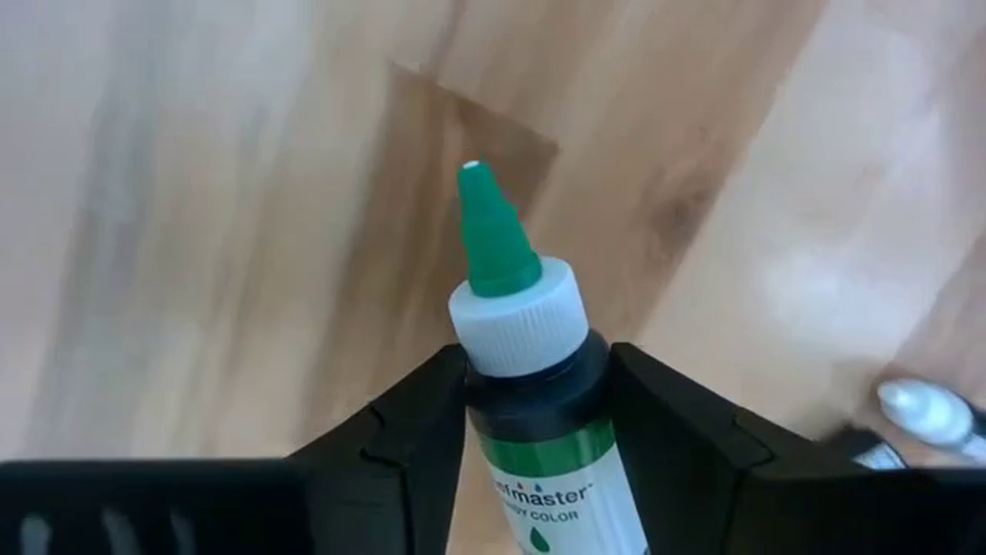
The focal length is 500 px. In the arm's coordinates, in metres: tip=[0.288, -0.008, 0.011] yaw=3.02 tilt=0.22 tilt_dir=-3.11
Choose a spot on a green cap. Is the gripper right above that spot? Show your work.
Green cap: pixel (504, 262)
Spot straight below the gripper: (542, 369)
Offset right in the picture ≈ -0.009 m
Offset up in the picture ≈ 0.026 m
Picture right, in the arm's axes = (cos(yaw), sin(yaw)) = (cos(3.02), sin(3.02)) = (-0.993, 0.121)
Picture up, in the arm's axes = (-sin(yaw), cos(yaw)) = (-0.121, -0.993)
Move = offset right × picture right + offset up × picture up = -0.009 × (-0.993, 0.121) + 0.026 × (-0.121, -0.993) = (0.006, -0.027) m
Target = tip + move = (0.288, -0.008) + (0.006, -0.027) = (0.294, -0.035) m
Distance to move = √(0.006² + (-0.027)²) = 0.028 m
Lined up (within 0.02 m)? 0.028 ≥ 0.02, so no
